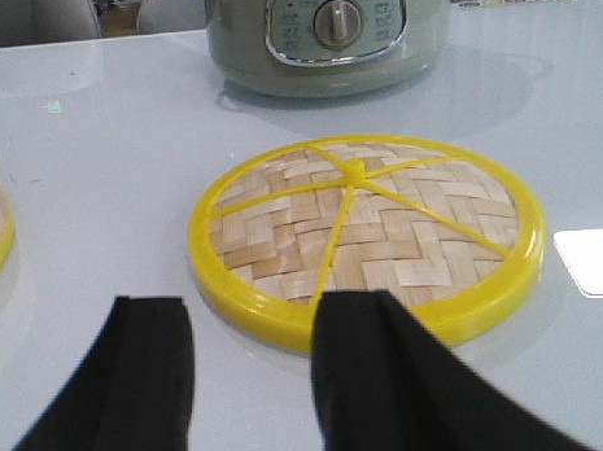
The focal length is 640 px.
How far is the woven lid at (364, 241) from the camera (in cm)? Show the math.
True size ≈ 20.6 cm
Edges: (191, 250), (542, 232)
Size in the image = √((542 − 191)² + (250 − 232)²) = 351 px
Distance from the camera = focal length × true size ÷ size in the image = 640 × 20.6 ÷ 351 = 37.6 cm
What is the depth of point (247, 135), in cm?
57.5
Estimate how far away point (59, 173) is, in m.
0.55
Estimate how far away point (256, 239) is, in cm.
38.5
